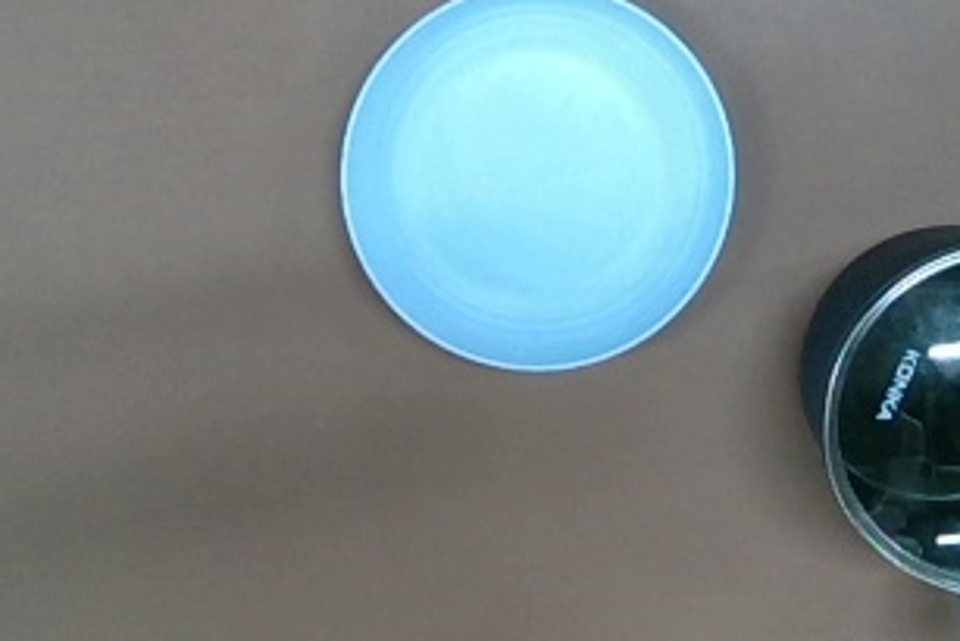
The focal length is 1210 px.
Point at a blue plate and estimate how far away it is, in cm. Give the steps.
Location: (539, 179)
Edges: (342, 176), (736, 176)
Apparent span = 736 - 342 = 394 px
Actual span ≈ 20.1 cm
Distance = focal length · actual span / apparent span = 1210 · 20.1 / 394 = 61.7 cm
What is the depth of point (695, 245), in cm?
62.6
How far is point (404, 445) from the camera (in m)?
0.660
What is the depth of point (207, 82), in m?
0.633
